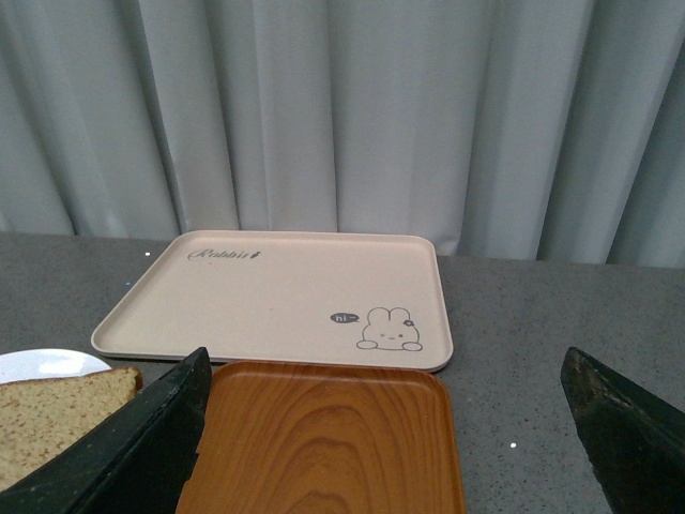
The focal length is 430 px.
[request] What depth would a depth sensor at the camera report for the point at column 566, row 329?
[reply] 0.465 meters
[request] How far does the camera sit from the point at column 581, row 292?
[reply] 0.522 meters
[request] what depth is the point at column 78, row 328 at
[reply] 0.482 meters
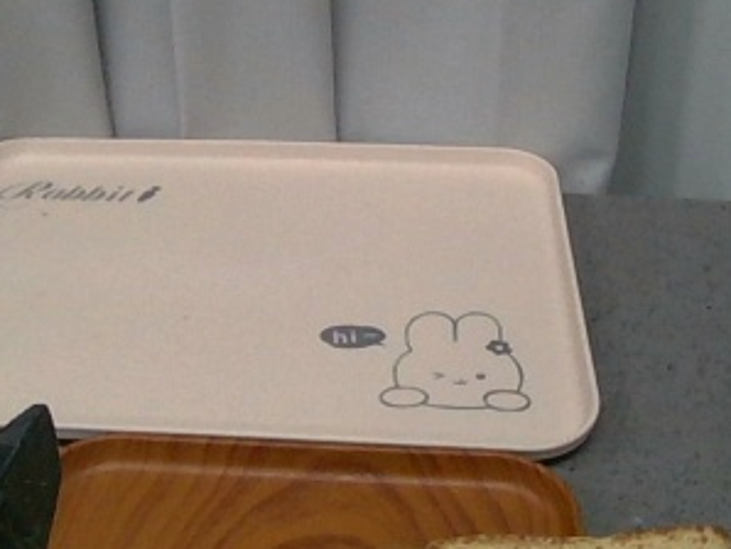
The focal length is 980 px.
[request] What depth would a depth sensor at the camera report for the point at column 374, row 354?
[reply] 0.474 meters
[request] How far does the camera sit from the point at column 128, row 229?
[reply] 0.562 meters
[request] what depth is the point at column 293, row 471 at
[reply] 0.409 meters
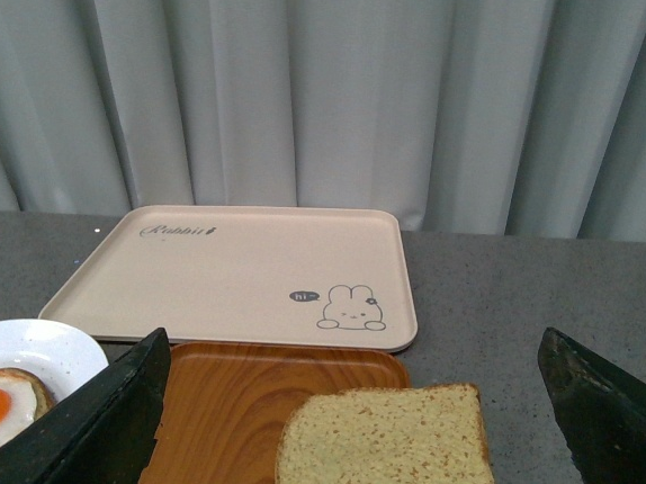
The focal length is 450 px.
[request] What depth would a depth sensor at the camera report for the point at column 2, row 135?
[reply] 0.612 meters
[request] How far does the camera sit from the point at column 53, row 385?
[reply] 0.367 meters
[request] what depth is the point at column 29, row 448 at
[reply] 0.063 meters
